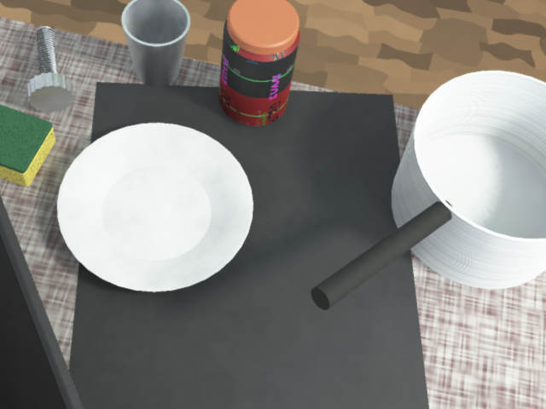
Prompt: Range to the cup located at column 156, row 30 in metres?
Response: 0.962 m

Prompt: please estimate depth for the plate located at column 154, row 207
Give it in metres.
Response: 0.887 m

Prompt: Give me the range from the camera to the spot at column 123, row 205. Give it in metres.
Response: 0.884 m

Prompt: Depth reading at the bolt located at column 49, row 83 in metres?
Response: 0.898 m

Prompt: Compute the depth of the sponge located at column 2, row 137 in camera coordinates. Give it in metres.
Response: 0.876 m

Prompt: In this picture, how far from the camera is the spot at column 84, row 257 in metres?
Response: 0.832 m

